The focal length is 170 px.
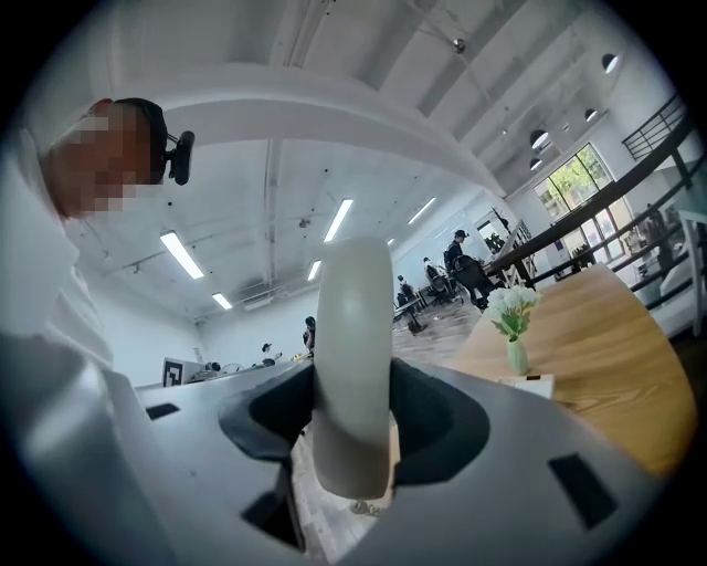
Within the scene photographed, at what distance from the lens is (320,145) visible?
222.1cm

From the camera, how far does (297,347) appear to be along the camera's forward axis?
4889 millimetres

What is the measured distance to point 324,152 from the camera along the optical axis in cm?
237.5

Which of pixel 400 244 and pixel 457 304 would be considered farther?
pixel 400 244

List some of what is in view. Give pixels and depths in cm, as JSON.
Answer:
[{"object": "handset", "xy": [354, 355], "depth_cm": 8.6}]

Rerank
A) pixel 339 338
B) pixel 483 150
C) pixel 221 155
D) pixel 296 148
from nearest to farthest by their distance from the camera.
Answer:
pixel 339 338, pixel 221 155, pixel 296 148, pixel 483 150

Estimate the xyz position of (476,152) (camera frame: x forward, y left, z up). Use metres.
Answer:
(3.554, -3.682, 3.798)

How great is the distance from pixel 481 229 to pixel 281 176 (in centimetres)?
576.8

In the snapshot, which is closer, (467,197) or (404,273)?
(467,197)

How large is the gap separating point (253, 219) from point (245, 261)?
1.399 m

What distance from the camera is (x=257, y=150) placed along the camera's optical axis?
1676mm

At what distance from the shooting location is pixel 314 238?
4.622 meters

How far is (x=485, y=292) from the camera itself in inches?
74.77

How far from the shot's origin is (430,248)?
552.2cm

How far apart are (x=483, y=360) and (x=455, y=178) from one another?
19.292ft

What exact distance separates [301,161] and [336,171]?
0.799 meters

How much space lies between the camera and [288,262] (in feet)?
16.271

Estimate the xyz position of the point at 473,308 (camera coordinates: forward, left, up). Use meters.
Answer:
(3.099, -2.578, -0.636)
